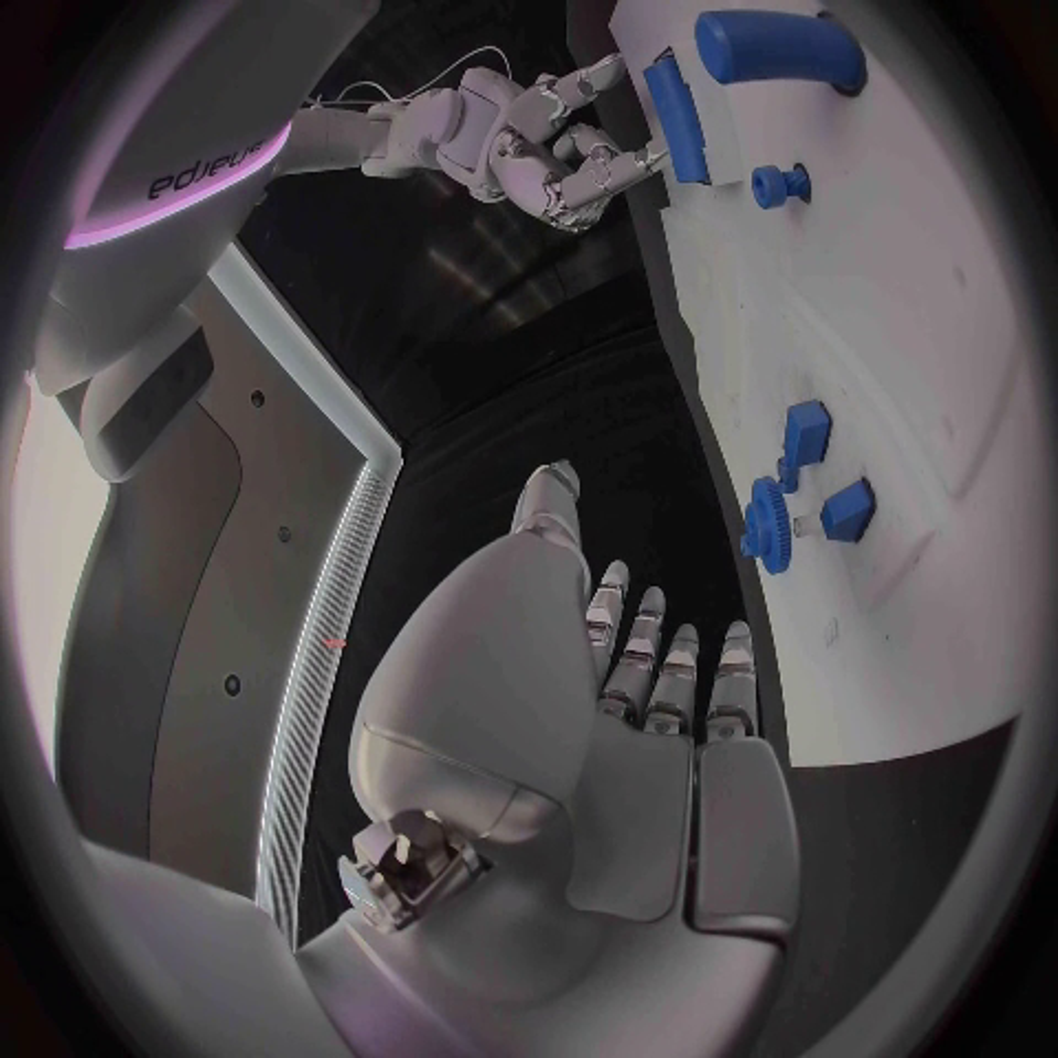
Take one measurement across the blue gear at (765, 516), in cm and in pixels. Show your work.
Real span: about 5.7 cm
Endpoints: (765, 477), (765, 567)
Span in the image = 567 - 477 = 90 px
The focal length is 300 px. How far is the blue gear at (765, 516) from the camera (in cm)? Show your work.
Depth = focal length * real span / span in the image = 300 * 5.7 / 90 = 19.0 cm
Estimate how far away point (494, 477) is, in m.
1.09
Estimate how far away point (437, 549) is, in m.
1.08
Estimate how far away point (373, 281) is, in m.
1.10
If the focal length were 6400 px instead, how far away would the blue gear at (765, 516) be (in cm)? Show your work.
Depth = focal length * real span / span in the image = 6400 * 5.7 / 90 = 405.3 cm
